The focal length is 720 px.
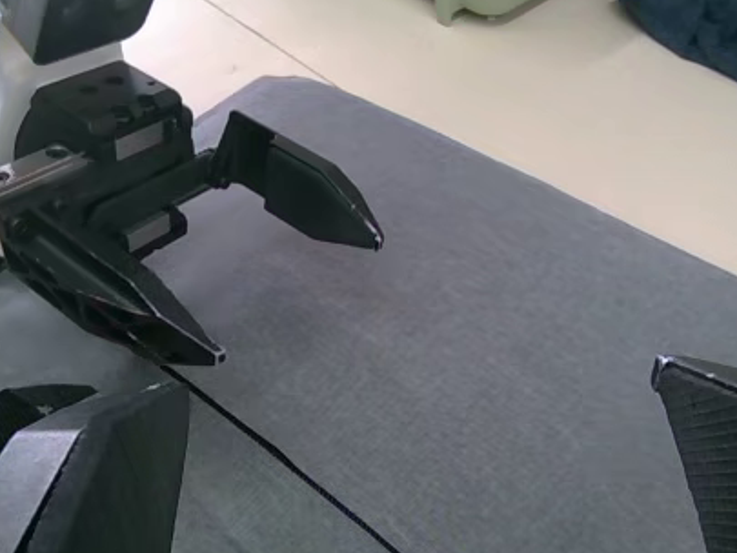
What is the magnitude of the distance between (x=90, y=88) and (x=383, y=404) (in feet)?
0.48

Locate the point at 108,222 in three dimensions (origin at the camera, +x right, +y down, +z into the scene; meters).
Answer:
(-0.088, -0.018, 0.239)

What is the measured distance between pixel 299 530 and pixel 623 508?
10.4 centimetres

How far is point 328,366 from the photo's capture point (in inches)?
10.31

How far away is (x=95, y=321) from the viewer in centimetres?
21.5

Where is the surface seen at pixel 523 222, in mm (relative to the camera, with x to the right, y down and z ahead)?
(71, -24, 330)

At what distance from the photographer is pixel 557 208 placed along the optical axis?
339mm

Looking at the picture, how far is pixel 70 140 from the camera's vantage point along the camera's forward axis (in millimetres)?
231

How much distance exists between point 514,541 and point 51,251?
0.546ft

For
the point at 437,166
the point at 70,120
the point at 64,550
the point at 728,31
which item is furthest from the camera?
the point at 728,31

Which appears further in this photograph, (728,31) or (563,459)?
(728,31)

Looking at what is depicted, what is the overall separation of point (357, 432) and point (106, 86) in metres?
0.14

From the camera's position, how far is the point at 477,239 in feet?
1.05

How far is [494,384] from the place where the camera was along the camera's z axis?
10.19 inches

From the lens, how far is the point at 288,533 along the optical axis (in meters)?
0.21

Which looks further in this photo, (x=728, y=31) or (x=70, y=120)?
(x=728, y=31)

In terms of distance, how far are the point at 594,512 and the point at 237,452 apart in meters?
0.12

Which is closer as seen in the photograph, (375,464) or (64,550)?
(64,550)

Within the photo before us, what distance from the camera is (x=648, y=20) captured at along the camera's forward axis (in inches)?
20.42

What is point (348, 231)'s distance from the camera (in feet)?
0.85

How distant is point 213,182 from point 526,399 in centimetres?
14.4

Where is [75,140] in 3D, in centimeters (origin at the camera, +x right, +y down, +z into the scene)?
(-9.4, -4.3, 23.0)

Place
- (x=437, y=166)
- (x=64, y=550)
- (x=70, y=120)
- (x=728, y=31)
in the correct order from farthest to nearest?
(x=728, y=31) → (x=437, y=166) → (x=70, y=120) → (x=64, y=550)
